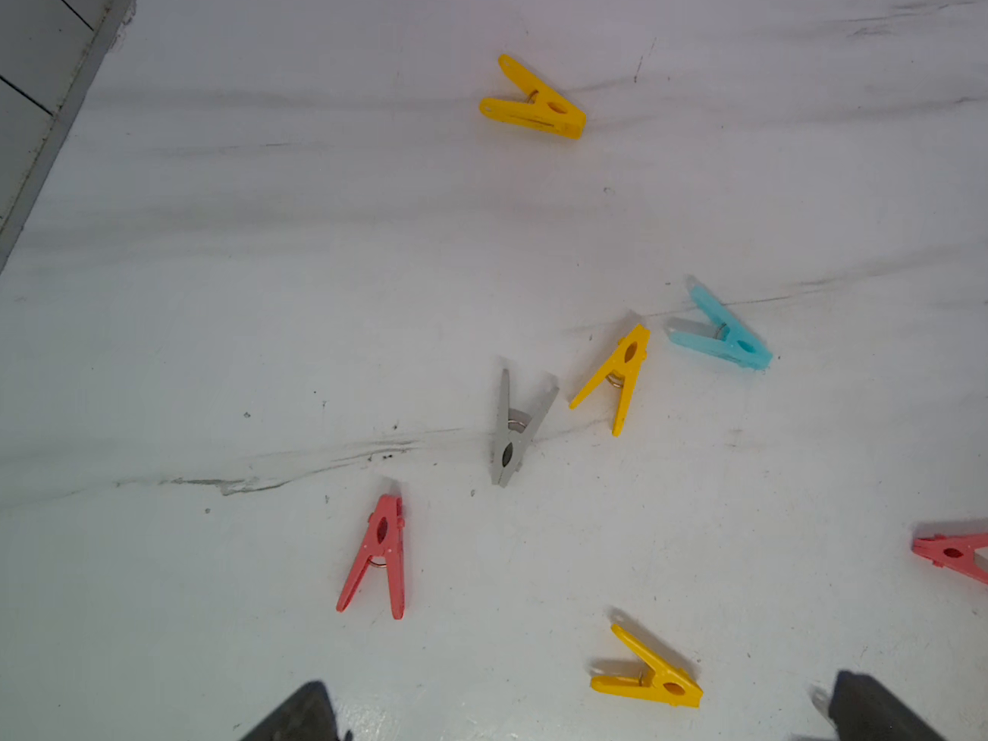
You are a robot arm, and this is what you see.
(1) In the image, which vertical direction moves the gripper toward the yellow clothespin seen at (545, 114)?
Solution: up
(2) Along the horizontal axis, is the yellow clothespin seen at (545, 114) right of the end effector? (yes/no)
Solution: no
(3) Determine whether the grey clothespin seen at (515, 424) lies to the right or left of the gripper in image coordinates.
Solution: left
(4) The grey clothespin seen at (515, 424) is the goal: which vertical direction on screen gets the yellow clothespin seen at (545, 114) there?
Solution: down
